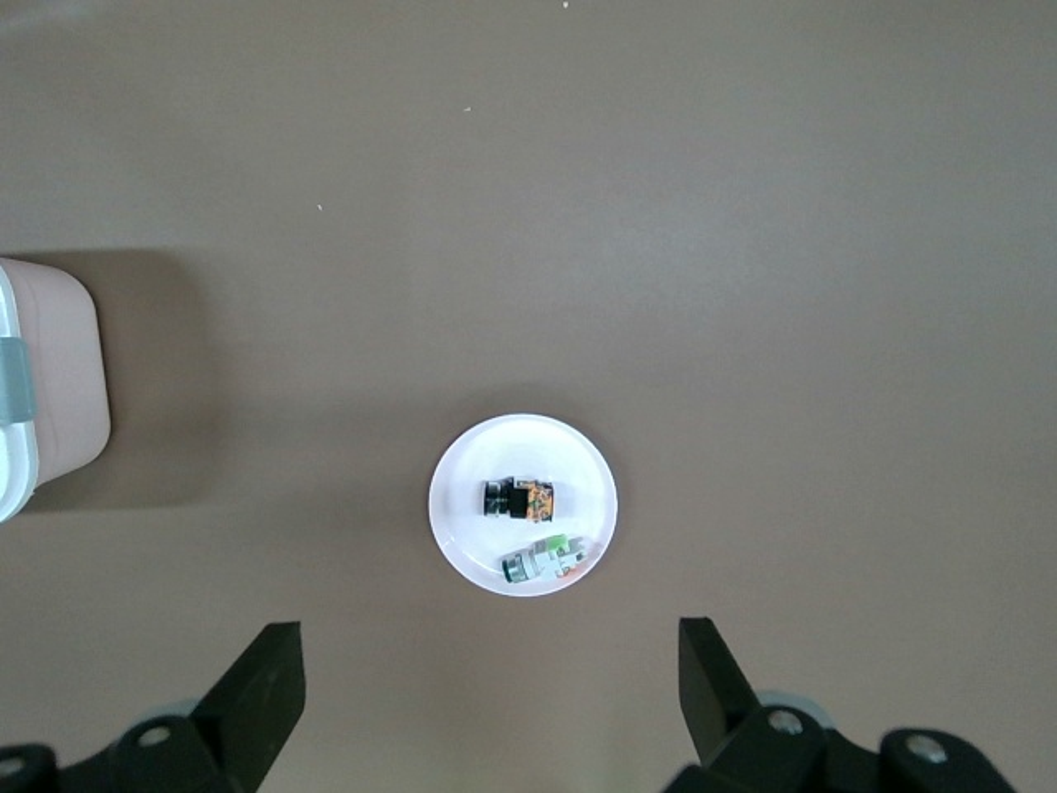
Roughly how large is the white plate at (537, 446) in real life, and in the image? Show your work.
Actual span ≈ 18.4 cm
Edge pixels: (430, 505), (616, 505)
Span in pixels = 616 - 430 = 186 px
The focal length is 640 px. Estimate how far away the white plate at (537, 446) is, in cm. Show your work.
Depth = focal length × actual span / span in pixels = 640 × 18.4 / 186 = 63.3 cm
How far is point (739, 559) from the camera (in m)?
0.649
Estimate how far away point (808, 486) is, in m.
0.638
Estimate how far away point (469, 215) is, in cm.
60.9
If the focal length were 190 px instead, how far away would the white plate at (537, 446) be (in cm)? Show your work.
Depth = focal length × actual span / span in pixels = 190 × 18.4 / 186 = 18.8 cm
